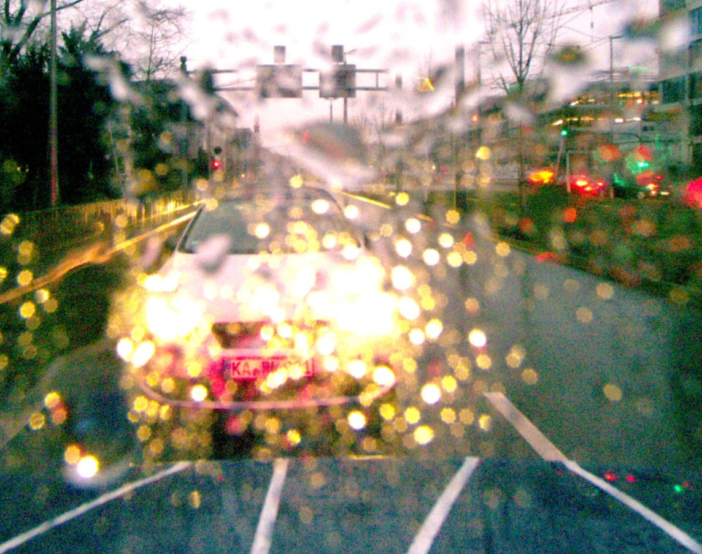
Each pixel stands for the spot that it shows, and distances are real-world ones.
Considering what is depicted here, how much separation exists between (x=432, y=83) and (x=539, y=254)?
15.4 m

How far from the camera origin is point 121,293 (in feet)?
25.9

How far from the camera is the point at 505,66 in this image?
543 inches

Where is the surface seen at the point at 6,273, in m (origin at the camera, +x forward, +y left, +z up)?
(8.66, 5.67, 0.03)

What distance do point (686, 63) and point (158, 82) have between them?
178ft

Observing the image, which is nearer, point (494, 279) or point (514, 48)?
point (494, 279)

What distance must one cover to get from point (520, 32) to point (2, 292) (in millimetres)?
12657

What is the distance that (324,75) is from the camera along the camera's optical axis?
2760 cm

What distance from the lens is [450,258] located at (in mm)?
10833

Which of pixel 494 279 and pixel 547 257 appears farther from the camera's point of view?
pixel 547 257

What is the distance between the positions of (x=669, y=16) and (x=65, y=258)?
66.9 meters

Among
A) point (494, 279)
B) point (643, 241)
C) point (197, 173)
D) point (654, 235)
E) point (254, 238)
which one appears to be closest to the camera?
point (254, 238)

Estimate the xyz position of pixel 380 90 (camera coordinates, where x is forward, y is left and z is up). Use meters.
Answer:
(27.84, -1.44, 9.56)

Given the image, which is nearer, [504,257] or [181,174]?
[504,257]

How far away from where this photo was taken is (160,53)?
28581 mm

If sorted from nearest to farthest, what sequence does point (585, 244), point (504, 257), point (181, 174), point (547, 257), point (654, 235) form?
point (547, 257)
point (504, 257)
point (585, 244)
point (654, 235)
point (181, 174)

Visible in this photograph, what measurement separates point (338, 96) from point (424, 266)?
2030 centimetres

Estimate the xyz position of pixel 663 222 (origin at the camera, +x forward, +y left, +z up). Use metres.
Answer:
(16.22, -8.30, 1.61)

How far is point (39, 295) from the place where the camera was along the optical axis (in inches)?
307

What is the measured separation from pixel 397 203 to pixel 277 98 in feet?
27.4

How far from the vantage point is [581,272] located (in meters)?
8.96

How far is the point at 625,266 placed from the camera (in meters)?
9.16

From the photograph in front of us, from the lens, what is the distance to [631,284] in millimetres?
7715
